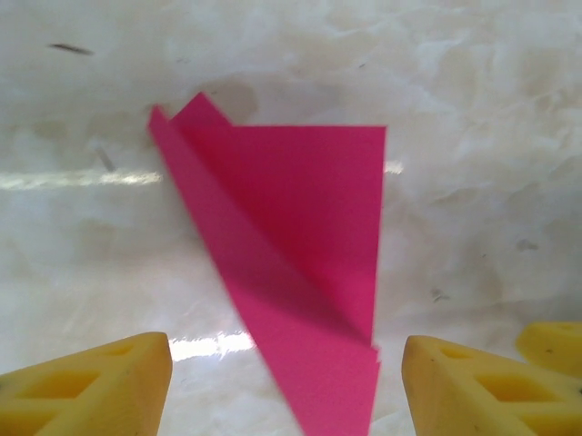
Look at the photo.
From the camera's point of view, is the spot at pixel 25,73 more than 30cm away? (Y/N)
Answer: N
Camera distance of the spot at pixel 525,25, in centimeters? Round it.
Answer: It's 16cm away.
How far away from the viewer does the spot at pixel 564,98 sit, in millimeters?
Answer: Depth: 167mm.
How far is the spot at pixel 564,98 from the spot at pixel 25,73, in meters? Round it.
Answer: Best guess: 0.22m.
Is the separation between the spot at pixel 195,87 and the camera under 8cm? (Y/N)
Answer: N
